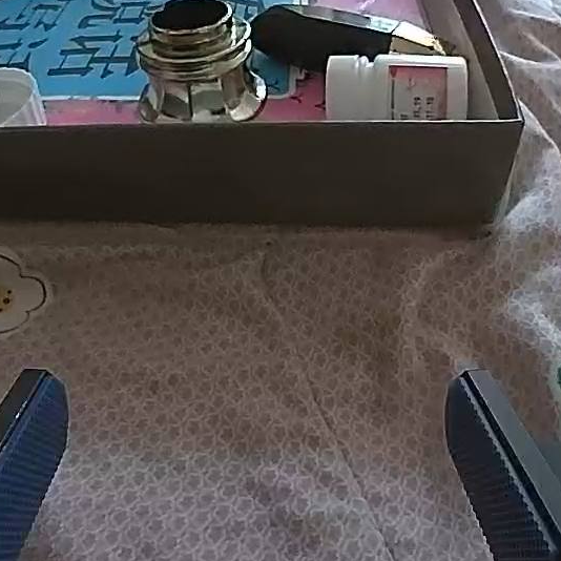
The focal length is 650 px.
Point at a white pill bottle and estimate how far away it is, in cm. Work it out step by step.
Location: (392, 84)
Edge pixels: (326, 87), (468, 87)
Size in the image = 468 − 326 = 142 px
Real size ≈ 4.7 cm
Depth = focal length × real size / size in the image = 650 × 4.7 / 142 = 21.5 cm
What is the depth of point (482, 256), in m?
0.189
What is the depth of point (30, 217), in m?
0.211
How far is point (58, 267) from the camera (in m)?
0.201
